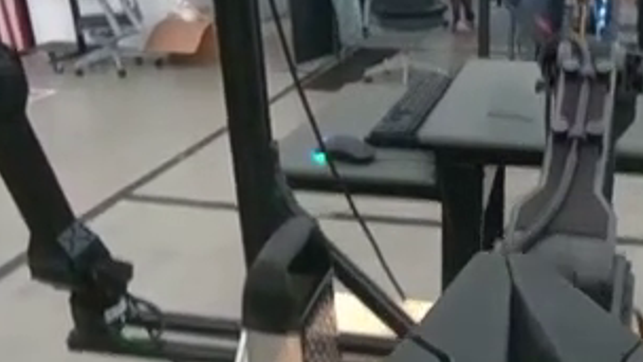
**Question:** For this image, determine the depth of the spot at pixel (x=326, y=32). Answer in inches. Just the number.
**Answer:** 215.4

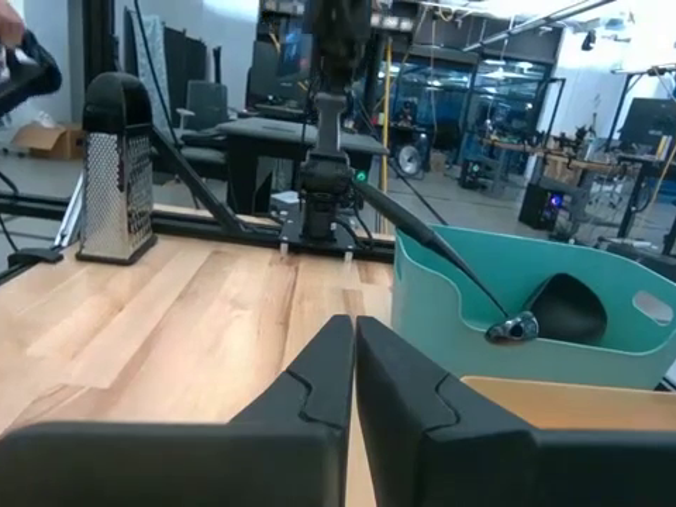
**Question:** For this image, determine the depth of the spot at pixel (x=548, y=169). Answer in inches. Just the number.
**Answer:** 225.6

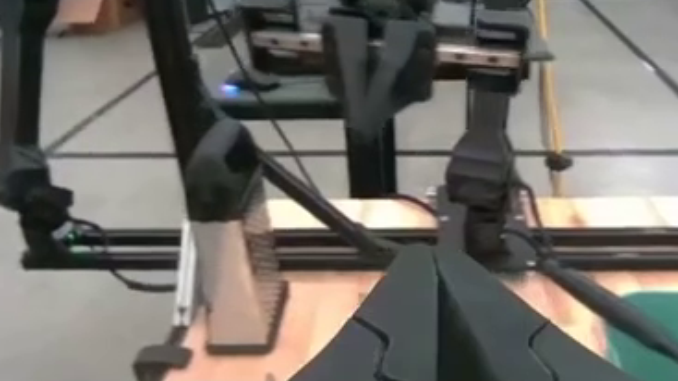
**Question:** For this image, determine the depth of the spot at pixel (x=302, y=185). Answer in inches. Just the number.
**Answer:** 29.9

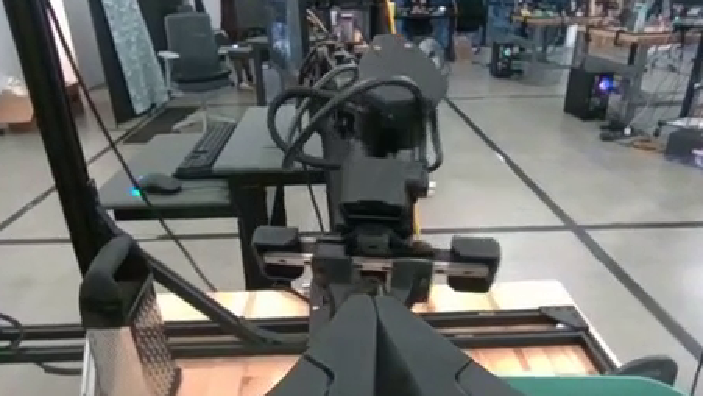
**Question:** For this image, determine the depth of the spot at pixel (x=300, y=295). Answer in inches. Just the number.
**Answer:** 35.7

